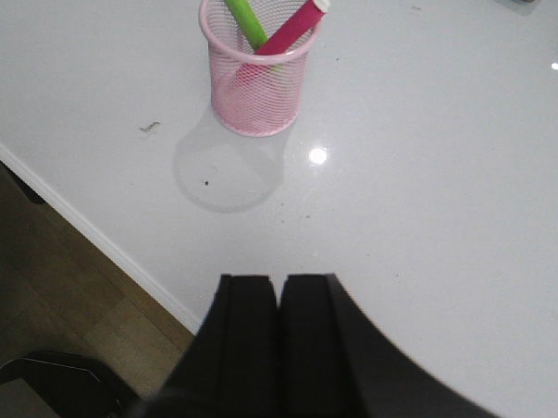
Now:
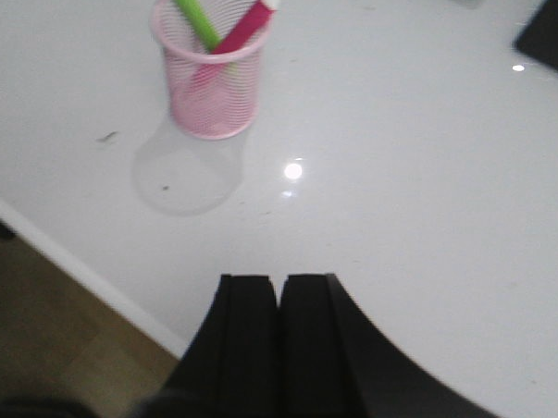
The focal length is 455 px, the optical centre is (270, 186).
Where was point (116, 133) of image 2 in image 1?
[159, 123]
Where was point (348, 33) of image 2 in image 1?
[395, 32]
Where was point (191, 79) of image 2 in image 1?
[234, 77]
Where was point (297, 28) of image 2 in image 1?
[344, 23]
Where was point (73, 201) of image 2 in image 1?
[116, 188]
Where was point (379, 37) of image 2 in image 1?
[428, 38]
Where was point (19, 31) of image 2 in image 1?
[69, 12]
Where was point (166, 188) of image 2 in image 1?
[206, 183]
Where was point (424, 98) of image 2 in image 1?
[468, 106]
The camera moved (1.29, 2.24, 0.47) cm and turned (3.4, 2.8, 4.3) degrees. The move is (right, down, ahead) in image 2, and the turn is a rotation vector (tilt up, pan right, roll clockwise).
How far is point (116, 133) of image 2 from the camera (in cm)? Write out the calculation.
In image 1: (159, 123)
Lens distortion: small
With the camera's turn undone = (159, 123) rotated by (-3.4, -2.8, -4.3) degrees = (132, 159)
Disparity in y = 159 − 133 = 26 px
Pixels from centre = 159 − 186 = -27 px
Depth = (focal length × move down − pixels from centre × move ahead) ÷ disparity = (455 × 2.24 − (-27) × 0.47) ÷ 26 = (1019.2 − (-12.69)) ÷ 26 = 1031.89 ÷ 26 = 39.7 cm
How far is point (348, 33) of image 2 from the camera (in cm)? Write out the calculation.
In image 1: (395, 32)
Lens distortion: small
With the camera's turn undone = (395, 32) rotated by (-3.4, -2.8, -4.3) degrees = (359, 55)
Disparity in y = 55 − 33 = 22 px
Pixels from centre = 55 − 186 = -131 px
Depth = (focal length × move down − pixels from centre × move ahead) ÷ disparity = (455 × 2.24 − (-131) × 0.47) ÷ 22 = (1019.2 − (-61.57)) ÷ 22 = 1080.77 ÷ 22 = 49.1 cm
